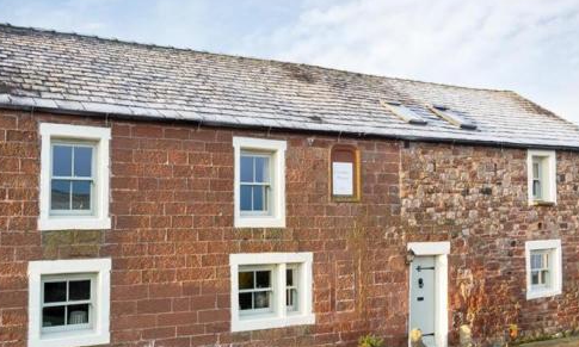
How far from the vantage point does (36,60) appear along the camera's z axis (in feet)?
33.6

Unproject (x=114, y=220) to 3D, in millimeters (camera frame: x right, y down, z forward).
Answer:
(-2922, 772, 9108)

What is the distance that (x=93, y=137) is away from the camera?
29.9 feet

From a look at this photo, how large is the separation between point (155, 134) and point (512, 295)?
9.76m

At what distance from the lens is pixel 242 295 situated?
34.7 ft

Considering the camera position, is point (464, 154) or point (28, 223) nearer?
point (28, 223)

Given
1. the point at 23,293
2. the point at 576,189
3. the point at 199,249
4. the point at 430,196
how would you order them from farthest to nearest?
the point at 576,189, the point at 430,196, the point at 199,249, the point at 23,293

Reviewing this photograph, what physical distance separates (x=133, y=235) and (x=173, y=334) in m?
1.87

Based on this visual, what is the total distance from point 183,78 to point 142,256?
4.26 metres

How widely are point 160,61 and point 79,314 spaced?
19.6 ft

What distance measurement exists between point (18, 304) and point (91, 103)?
11.3ft

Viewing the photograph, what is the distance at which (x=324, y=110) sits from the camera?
12452mm

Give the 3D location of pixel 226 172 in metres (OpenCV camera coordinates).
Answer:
(-1.18, -0.02, 10.35)

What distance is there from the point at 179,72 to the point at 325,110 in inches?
129

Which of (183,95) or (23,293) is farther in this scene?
(183,95)

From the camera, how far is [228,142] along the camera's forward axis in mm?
10443

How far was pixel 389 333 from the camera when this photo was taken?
1200 centimetres

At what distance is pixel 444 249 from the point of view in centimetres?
1300

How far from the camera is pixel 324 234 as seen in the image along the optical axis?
11.3 metres

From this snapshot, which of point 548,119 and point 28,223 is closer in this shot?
point 28,223

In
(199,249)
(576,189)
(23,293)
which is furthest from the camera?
(576,189)

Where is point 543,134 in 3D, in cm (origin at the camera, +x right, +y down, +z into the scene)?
(691, -106, 1588)

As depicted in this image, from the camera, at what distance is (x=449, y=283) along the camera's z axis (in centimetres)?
1302
